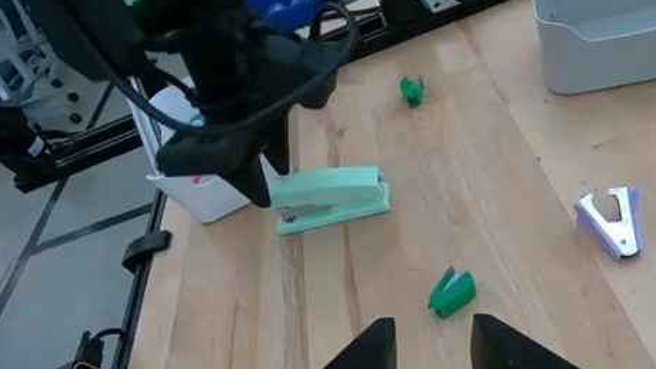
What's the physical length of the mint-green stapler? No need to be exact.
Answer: 4 inches
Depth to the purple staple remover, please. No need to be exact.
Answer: 13 inches
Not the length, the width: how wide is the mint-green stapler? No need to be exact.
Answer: 2 inches
